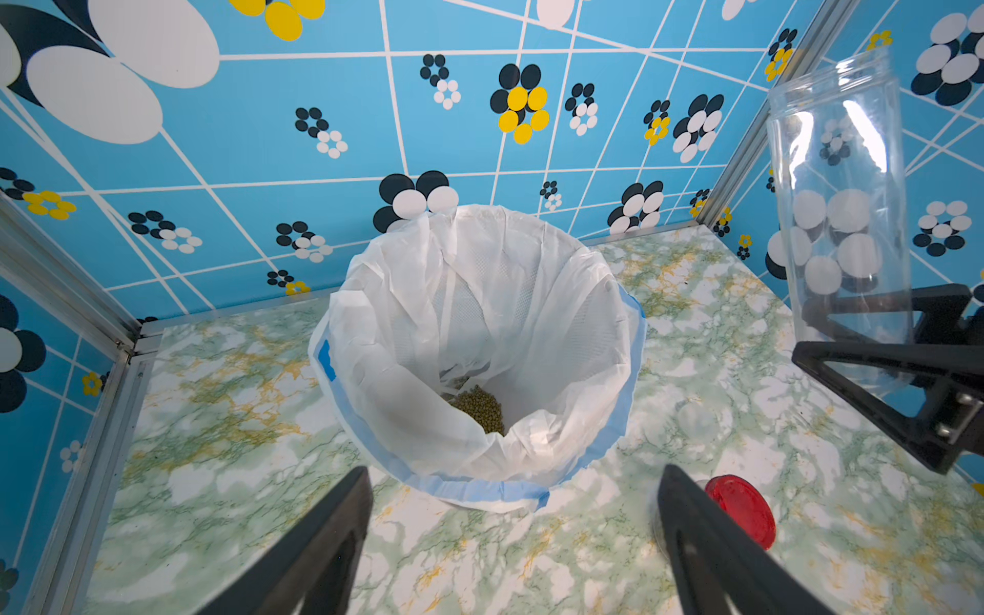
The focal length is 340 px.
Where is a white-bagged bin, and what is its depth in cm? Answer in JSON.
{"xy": [373, 346], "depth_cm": 24.8}
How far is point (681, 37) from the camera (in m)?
0.56
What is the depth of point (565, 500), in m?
0.45
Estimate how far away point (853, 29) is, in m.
0.61
